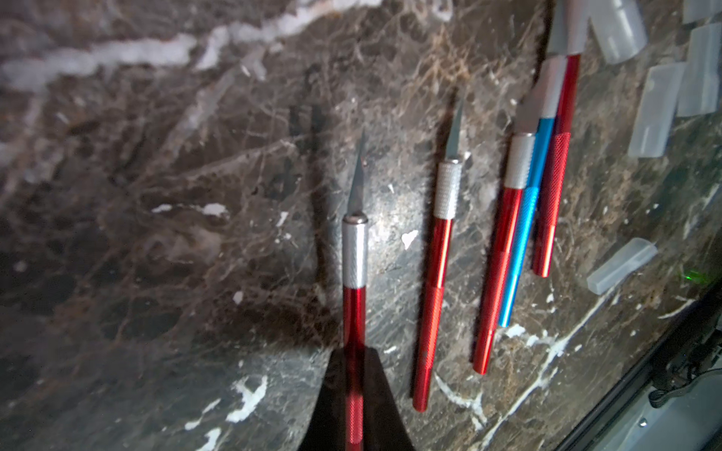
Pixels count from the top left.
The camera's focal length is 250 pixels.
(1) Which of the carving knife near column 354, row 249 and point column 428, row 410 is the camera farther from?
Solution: point column 428, row 410
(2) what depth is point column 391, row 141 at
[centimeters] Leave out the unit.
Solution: 8.9
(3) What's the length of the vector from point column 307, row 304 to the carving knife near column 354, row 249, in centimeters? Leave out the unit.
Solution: 3.5
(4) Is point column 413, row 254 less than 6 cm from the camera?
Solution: no
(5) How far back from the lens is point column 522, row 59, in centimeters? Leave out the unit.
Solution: 9.9
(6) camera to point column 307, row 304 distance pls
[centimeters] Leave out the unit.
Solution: 9.5
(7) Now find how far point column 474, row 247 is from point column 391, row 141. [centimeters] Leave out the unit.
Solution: 6.4
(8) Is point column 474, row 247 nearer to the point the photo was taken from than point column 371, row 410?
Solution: no
